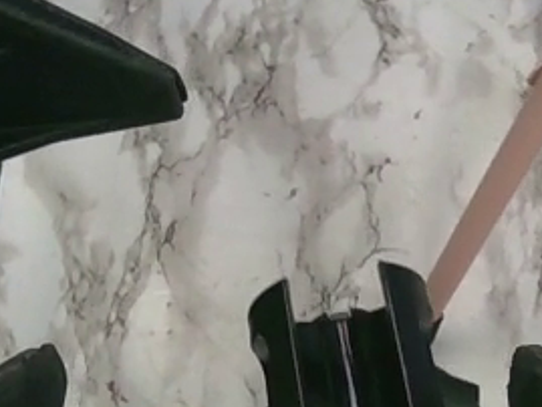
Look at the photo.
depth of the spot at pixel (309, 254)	16 inches.
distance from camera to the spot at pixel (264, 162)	17 inches.
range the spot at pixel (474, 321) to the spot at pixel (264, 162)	6 inches.
